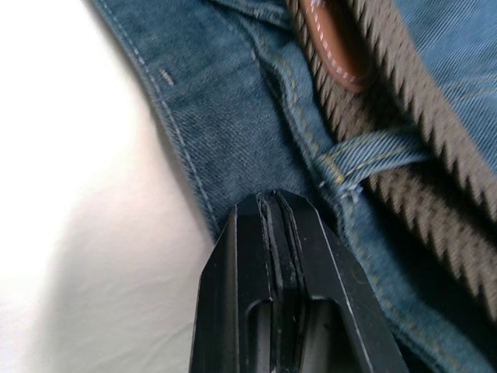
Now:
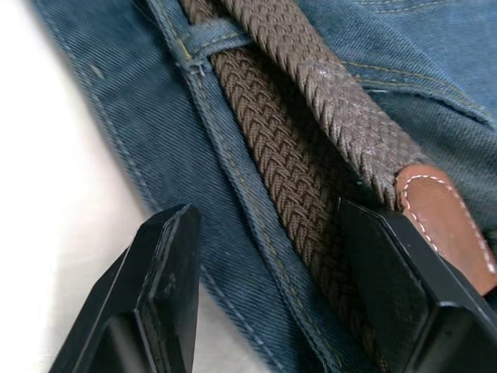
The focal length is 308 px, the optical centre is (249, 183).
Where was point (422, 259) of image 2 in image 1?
on the gripper
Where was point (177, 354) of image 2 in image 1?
on the gripper
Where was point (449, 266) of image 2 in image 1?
on the gripper
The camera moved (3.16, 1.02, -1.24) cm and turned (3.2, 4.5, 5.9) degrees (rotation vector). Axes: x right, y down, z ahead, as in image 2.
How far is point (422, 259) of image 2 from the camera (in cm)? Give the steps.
In image 1: it moves with the camera, so can't triangulate
Depth: about 6.3 cm
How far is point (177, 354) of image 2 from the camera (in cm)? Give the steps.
In image 1: it moves with the camera, so can't triangulate
Depth: about 6.6 cm
